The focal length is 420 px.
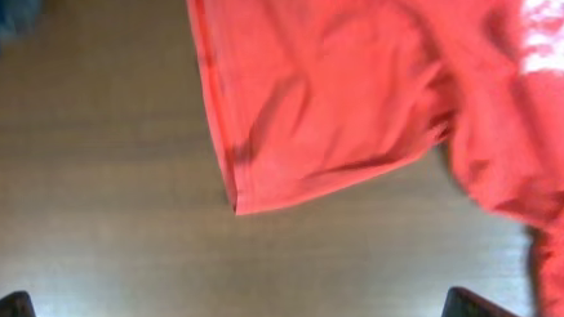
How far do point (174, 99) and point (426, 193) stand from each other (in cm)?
24.6

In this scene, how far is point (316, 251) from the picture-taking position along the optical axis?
39.7 cm

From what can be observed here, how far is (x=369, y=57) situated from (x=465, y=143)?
0.12 meters

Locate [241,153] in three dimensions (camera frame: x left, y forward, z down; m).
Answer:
(0.037, 0.383, -0.004)

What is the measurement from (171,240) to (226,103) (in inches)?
5.47

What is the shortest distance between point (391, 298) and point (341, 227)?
0.279 ft

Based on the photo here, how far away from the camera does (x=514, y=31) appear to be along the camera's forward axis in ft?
1.26

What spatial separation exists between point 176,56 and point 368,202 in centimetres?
22.1

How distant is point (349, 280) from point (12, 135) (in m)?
0.35

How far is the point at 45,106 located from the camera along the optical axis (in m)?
0.37

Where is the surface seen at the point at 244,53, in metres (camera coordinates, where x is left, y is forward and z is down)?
(0.034, 0.376, -0.094)

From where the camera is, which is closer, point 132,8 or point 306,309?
point 132,8

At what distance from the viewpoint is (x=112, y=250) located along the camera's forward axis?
15.22 inches

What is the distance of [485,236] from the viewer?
1.327 feet

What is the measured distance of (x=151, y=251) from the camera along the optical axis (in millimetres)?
389

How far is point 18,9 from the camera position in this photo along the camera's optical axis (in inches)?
13.32

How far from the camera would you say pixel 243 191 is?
38.7cm

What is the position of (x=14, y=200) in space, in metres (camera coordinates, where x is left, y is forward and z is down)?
(0.256, 0.376, 0.040)

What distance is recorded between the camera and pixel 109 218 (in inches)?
15.08
